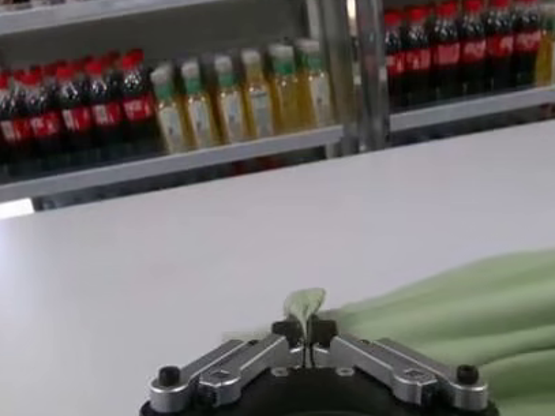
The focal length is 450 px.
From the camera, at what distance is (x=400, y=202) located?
42.7 centimetres

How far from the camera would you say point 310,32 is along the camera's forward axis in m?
1.374

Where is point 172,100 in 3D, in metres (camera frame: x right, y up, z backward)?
(-0.245, 0.251, -1.055)

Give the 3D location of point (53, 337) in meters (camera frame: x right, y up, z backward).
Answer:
(-0.150, -0.087, -0.297)

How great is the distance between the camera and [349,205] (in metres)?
0.437

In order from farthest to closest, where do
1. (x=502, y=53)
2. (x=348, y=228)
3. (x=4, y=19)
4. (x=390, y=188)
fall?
(x=502, y=53) > (x=4, y=19) > (x=390, y=188) > (x=348, y=228)

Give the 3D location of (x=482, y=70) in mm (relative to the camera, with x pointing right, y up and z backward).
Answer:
(510, 343, -1127)

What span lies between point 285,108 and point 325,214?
718mm

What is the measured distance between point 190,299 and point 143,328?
3.9 centimetres

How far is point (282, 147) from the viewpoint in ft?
3.594

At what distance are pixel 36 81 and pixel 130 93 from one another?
8.28 inches

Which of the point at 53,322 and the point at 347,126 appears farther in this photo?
the point at 347,126

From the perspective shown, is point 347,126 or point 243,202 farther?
point 347,126

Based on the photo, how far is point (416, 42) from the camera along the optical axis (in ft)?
3.575

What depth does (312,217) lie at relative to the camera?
42.2 centimetres

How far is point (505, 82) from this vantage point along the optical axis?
1.150 metres

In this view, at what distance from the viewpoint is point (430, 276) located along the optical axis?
30.5 centimetres

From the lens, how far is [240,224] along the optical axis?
431 millimetres

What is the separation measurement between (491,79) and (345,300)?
106.5cm

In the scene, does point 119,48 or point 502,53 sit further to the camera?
point 119,48

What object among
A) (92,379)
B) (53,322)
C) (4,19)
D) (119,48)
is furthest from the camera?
(119,48)

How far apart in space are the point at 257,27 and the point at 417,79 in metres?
0.512

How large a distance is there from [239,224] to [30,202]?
1.176 meters
